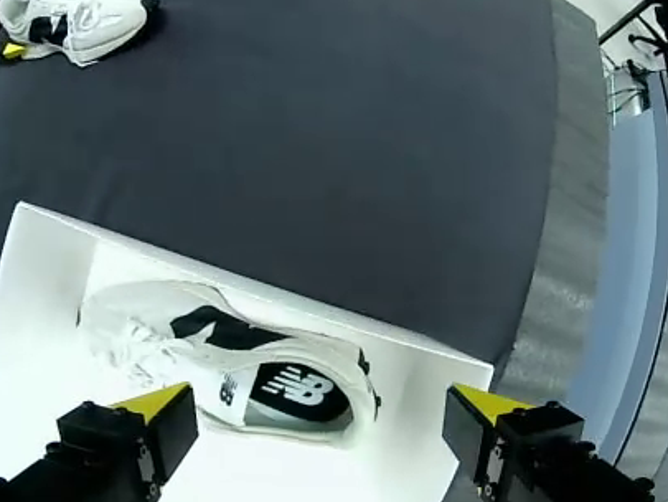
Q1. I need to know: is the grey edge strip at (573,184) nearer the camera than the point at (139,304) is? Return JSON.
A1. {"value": false}

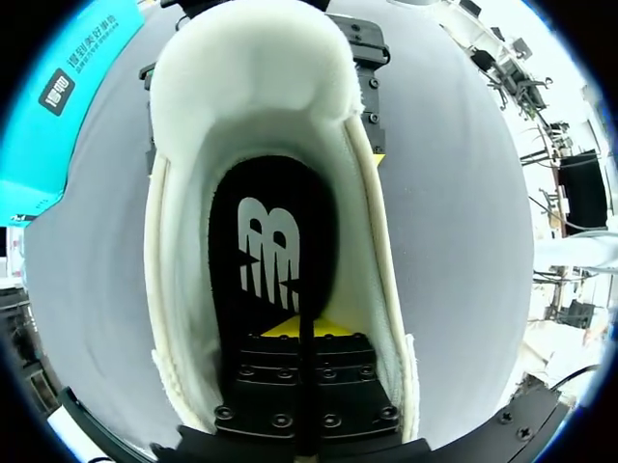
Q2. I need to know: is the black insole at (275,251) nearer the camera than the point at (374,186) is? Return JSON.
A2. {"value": false}

